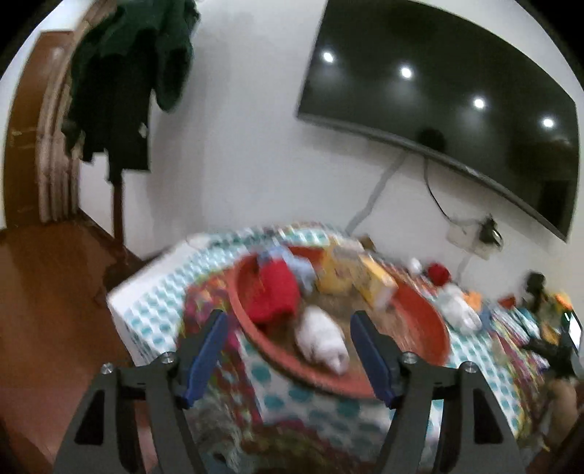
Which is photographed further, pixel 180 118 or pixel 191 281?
pixel 180 118

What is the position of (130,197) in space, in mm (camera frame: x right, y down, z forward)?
(-933, -326, 1060)

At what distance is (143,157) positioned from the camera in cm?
69.5

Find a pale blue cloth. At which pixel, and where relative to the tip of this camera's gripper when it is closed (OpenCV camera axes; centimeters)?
[299, 264], offset (1.7, -1.6, 19.4)

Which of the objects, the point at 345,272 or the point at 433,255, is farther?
the point at 433,255

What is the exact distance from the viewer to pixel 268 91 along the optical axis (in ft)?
2.004

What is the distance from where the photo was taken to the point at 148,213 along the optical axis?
101.5cm

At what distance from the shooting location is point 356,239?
0.635 meters

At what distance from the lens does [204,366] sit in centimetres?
7.8

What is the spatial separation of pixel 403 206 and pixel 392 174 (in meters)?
0.098

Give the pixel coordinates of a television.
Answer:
[456, 109]

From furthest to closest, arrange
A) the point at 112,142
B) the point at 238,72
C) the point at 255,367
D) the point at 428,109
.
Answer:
the point at 238,72 > the point at 112,142 > the point at 428,109 > the point at 255,367

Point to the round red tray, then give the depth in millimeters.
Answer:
[420, 328], 308 millimeters

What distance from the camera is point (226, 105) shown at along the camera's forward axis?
0.682 metres

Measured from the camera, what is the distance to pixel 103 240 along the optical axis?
1.331 metres

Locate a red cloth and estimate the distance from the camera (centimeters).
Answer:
[274,292], 24.7 centimeters

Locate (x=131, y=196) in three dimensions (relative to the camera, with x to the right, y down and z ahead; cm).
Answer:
(-91.5, -32.7, 105.3)

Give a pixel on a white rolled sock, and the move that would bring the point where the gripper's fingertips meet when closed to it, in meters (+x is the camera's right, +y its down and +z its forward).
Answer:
(323, 339), offset (0.035, 0.052, 0.077)

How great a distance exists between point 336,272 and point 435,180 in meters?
0.439

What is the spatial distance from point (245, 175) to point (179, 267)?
0.380m

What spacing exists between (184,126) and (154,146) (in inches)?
9.29

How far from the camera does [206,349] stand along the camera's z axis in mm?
82
